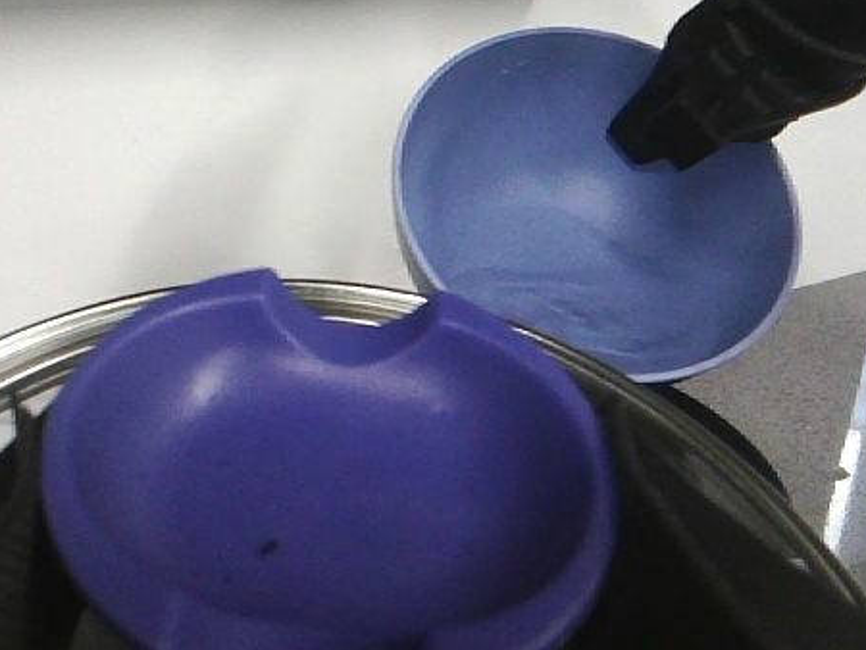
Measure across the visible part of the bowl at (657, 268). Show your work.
Actual size ≈ 14.6 cm
Edge pixels: (407, 115), (793, 275)
Size in pixels = √((793 − 407)² + (275 − 115)²) = 418 px
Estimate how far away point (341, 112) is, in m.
0.538
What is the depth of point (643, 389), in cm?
19.9
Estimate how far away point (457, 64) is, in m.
0.363
